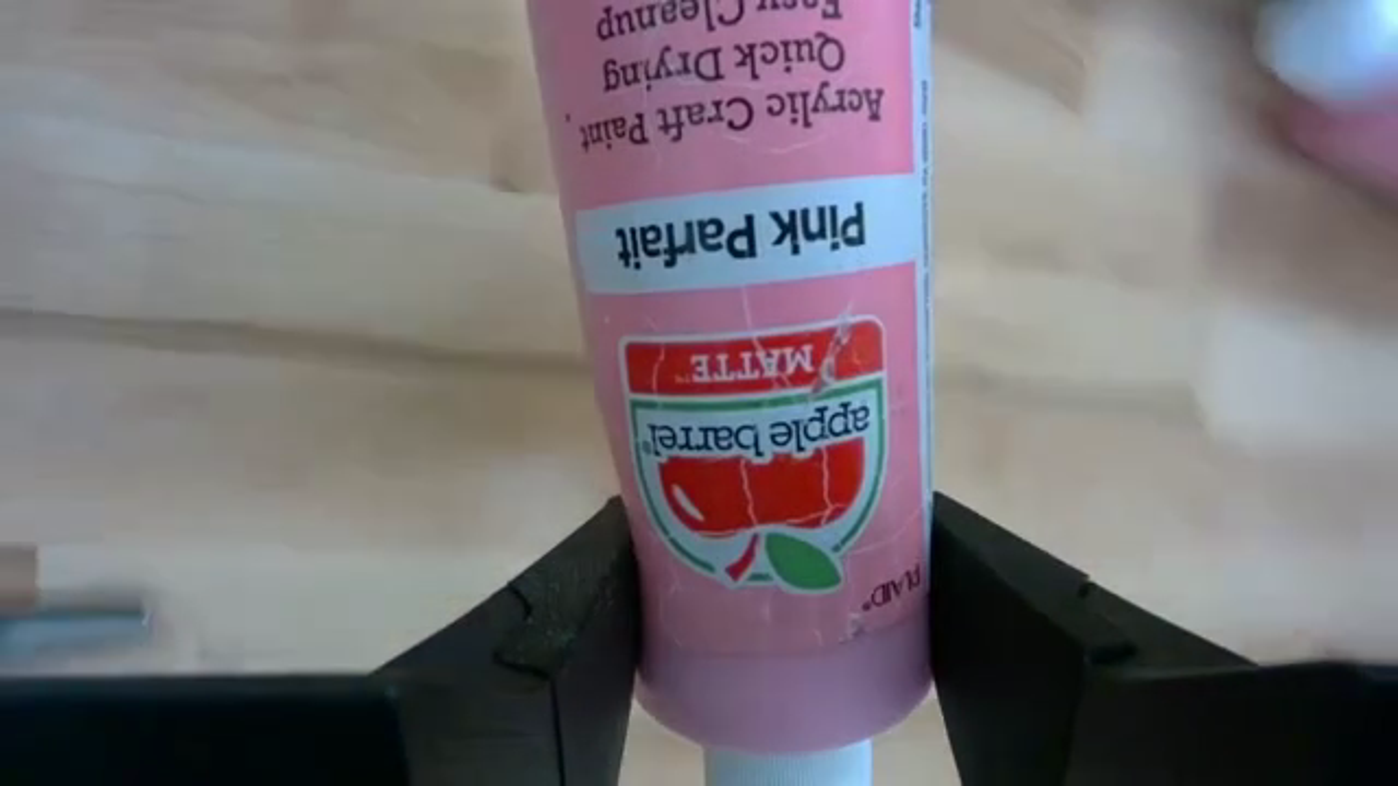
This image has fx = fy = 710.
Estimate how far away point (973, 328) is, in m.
0.204
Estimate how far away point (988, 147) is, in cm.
19.6
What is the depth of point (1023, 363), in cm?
21.0
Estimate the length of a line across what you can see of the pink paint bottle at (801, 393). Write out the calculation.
True size ≈ 3.7 cm
Edge pixels: (597, 393), (929, 393)
Apparent size = 929 - 597 = 332 px
